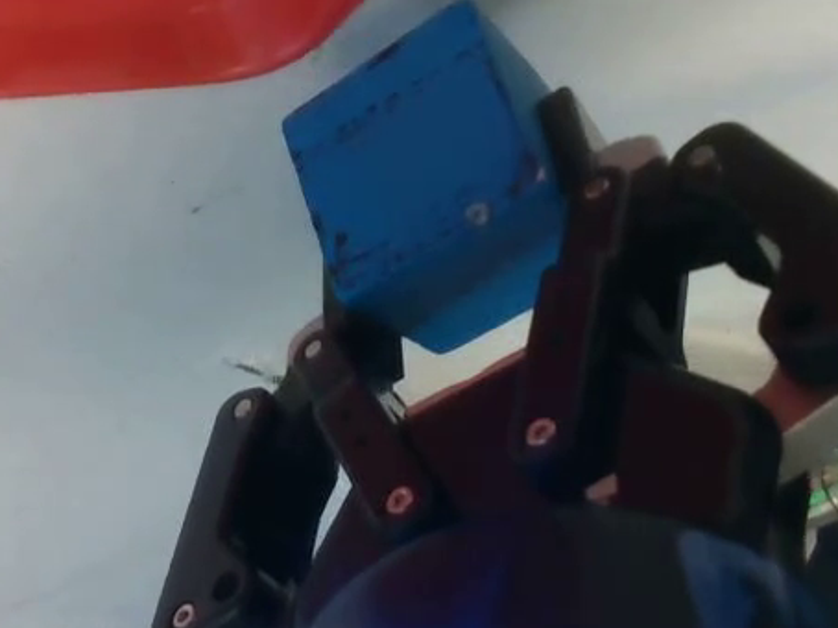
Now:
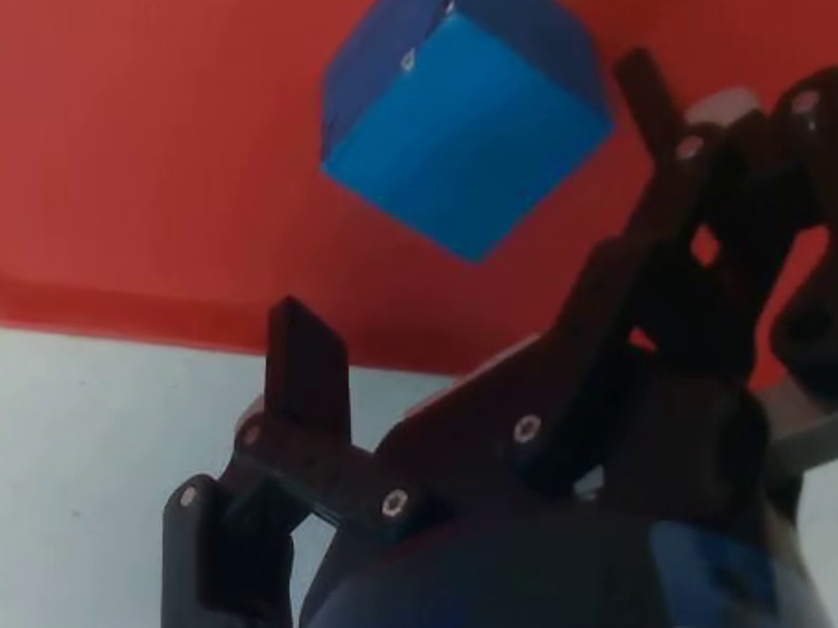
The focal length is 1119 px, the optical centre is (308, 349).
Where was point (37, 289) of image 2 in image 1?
out of view
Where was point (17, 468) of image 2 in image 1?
out of view
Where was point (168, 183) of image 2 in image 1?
out of view
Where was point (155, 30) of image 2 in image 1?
out of view
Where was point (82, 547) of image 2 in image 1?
out of view
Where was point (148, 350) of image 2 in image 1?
out of view
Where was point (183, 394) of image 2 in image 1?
out of view
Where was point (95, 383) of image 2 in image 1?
out of view
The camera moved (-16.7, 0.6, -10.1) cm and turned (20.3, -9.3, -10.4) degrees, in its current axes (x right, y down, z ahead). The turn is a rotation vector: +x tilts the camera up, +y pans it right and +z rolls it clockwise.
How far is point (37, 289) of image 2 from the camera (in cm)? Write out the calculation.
In image 1: out of view, so can't triangulate
Depth ≈ 35.3 cm
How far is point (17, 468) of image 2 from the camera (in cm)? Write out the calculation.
In image 1: out of view, so can't triangulate
Depth ≈ 42.1 cm
